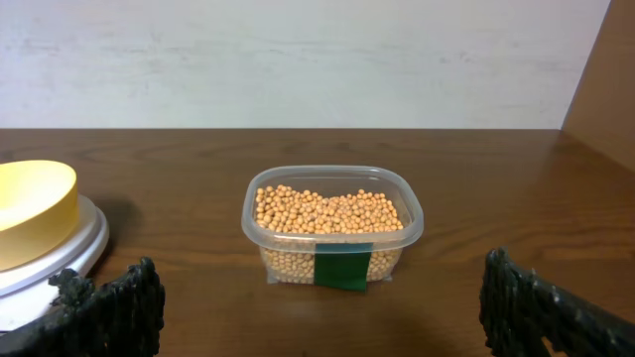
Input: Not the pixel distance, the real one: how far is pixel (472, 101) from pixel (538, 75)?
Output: 129 millimeters
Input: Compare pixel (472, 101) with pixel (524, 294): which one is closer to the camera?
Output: pixel (524, 294)
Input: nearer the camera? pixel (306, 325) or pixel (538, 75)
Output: pixel (306, 325)
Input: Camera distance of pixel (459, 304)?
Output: 287 millimeters
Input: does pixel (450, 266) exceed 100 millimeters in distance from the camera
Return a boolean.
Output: true
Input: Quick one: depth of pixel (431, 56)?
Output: 576 millimeters
